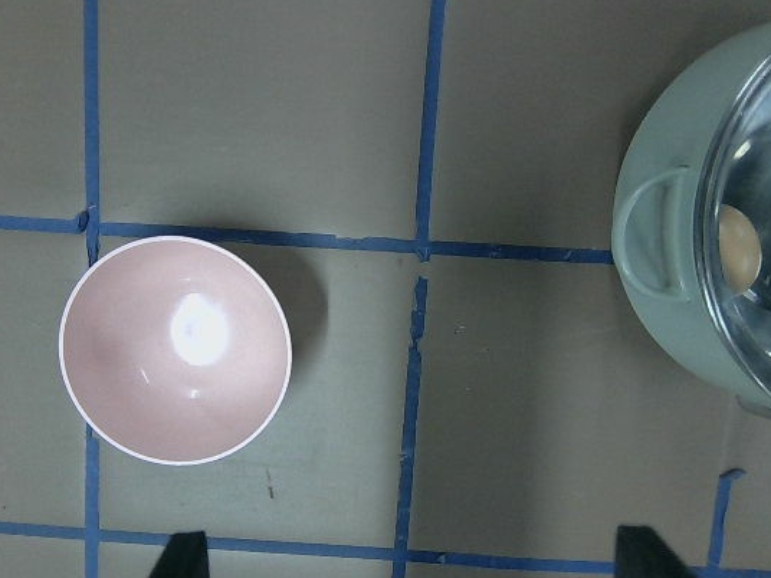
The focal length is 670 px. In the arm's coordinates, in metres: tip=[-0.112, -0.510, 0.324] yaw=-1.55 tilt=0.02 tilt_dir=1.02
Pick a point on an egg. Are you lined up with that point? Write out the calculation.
Egg: pixel (740, 240)
Where the gripper would land: (382, 339)
Error right in the image: about 0.212 m
Error up in the image: about 0.067 m
Image right, in the arm's axes = (cos(yaw), sin(yaw)) = (cos(-1.55), sin(-1.55)) = (0.021, -1.000)
Image up, in the arm's axes = (-sin(yaw), cos(yaw)) = (1.000, 0.021)
Move = error right * image right + error up * image up = 0.212 * (0.021, -1.000) + 0.067 * (1.000, 0.021) = (0.071, -0.211) m
Target = tip + move = (-0.112, -0.510) + (0.071, -0.211) = (-0.041, -0.721) m
Length of the move = sqrt(0.071^2 + (-0.211)^2) = 0.223 m
Lined up (within 0.02 m)? 0.223 >= 0.02, so no
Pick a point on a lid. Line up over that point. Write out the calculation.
Lid: pixel (755, 189)
Where the gripper would land: (382, 339)
Error right in the image: about 0.244 m
Error up in the image: about 0.100 m
Image right, in the arm's axes = (cos(yaw), sin(yaw)) = (cos(-1.55), sin(-1.55)) = (0.021, -1.000)
Image up, in the arm's axes = (-sin(yaw), cos(yaw)) = (1.000, 0.021)
Move = error right * image right + error up * image up = 0.244 * (0.021, -1.000) + 0.100 * (1.000, 0.021) = (0.105, -0.242) m
Target = tip + move = (-0.112, -0.510) + (0.105, -0.242) = (-0.007, -0.752) m
Length of the move = sqrt(0.105^2 + (-0.242)^2) = 0.264 m
Lined up before moving (within 0.02 m)? 0.264 >= 0.02, so no
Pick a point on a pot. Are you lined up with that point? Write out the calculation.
Pot: pixel (714, 186)
Where the gripper would land: (382, 339)
Error right in the image: about 0.168 m
Error up in the image: about 0.096 m
Image right, in the arm's axes = (cos(yaw), sin(yaw)) = (cos(-1.55), sin(-1.55)) = (0.021, -1.000)
Image up, in the arm's axes = (-sin(yaw), cos(yaw)) = (1.000, 0.021)
Move = error right * image right + error up * image up = 0.168 * (0.021, -1.000) + 0.096 * (1.000, 0.021) = (0.100, -0.166) m
Target = tip + move = (-0.112, -0.510) + (0.100, -0.166) = (-0.012, -0.676) m
Length of the move = sqrt(0.100^2 + (-0.166)^2) = 0.194 m
Lined up (within 0.02 m)? 0.194 >= 0.02, so no
